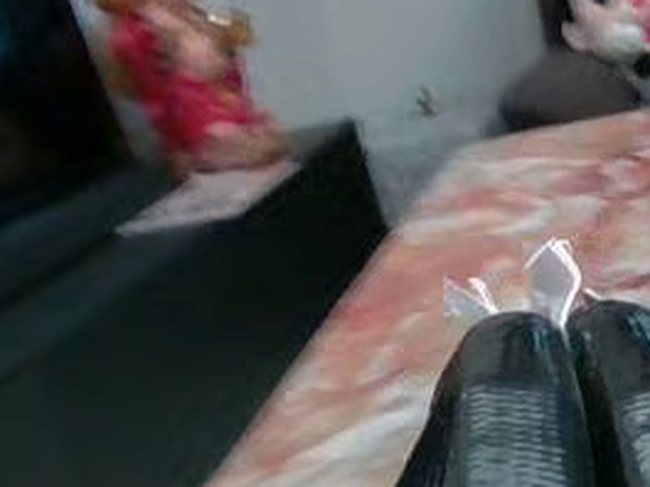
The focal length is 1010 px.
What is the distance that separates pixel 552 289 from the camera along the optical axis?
0.12 m

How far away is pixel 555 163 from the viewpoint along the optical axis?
75.7 centimetres

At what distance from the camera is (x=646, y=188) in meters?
0.63

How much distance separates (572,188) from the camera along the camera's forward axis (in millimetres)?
680

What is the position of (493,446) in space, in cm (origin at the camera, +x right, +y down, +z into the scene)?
(1.1, 1.3, 6.4)

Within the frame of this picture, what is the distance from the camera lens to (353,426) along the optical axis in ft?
1.44

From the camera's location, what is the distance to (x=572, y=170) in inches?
28.39

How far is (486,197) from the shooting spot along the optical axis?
72.0cm

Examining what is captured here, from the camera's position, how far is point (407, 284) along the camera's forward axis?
0.59 meters

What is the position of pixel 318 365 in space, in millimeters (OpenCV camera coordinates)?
(-2, 62, 513)

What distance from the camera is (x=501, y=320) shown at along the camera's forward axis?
8.6 centimetres
